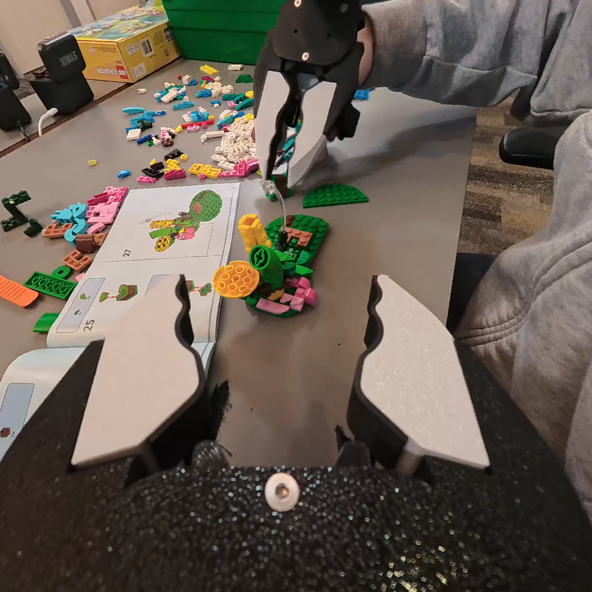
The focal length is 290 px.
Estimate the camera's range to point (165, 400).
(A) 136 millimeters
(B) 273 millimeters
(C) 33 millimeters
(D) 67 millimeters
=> (D) 67 millimeters
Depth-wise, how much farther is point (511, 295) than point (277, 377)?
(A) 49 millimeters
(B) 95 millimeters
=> (A) 49 millimeters
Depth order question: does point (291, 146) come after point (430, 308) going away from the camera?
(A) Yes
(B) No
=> (A) Yes
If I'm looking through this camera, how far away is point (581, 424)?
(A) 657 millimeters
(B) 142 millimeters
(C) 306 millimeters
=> (B) 142 millimeters
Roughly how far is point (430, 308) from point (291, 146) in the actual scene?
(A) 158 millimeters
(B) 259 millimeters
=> (B) 259 millimeters
